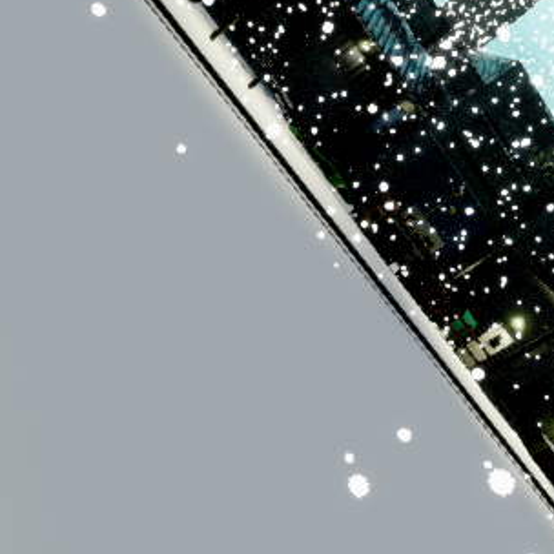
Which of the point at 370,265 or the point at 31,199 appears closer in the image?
the point at 31,199

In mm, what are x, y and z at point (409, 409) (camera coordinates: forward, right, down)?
(11295, 2443, 2427)

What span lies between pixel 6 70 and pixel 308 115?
105 feet

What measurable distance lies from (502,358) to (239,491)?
24.2 m

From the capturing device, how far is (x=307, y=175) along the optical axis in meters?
18.5

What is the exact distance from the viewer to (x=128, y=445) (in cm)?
345

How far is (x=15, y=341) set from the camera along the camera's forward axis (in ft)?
10.2

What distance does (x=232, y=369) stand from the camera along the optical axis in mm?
5374

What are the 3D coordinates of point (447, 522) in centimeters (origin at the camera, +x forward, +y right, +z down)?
(876, 240, 346)

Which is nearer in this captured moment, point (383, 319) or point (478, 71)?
point (383, 319)

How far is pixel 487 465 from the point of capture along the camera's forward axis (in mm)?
6211

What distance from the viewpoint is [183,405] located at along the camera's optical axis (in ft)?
14.0

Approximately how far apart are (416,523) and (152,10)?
12649 mm

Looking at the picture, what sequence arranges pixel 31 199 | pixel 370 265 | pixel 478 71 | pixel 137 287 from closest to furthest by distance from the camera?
pixel 31 199
pixel 137 287
pixel 370 265
pixel 478 71

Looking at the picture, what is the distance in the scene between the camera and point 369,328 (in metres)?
12.8

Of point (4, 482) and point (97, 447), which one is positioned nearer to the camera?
point (4, 482)

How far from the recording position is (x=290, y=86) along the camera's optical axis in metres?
34.7

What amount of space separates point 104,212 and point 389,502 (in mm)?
4660

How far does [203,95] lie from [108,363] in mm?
10201

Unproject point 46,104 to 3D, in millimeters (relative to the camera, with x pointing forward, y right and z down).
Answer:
(5265, -2174, -1629)

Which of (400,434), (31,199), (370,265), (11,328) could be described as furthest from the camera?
(370,265)

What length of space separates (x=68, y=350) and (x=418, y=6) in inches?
1493

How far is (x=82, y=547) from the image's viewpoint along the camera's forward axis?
2754mm
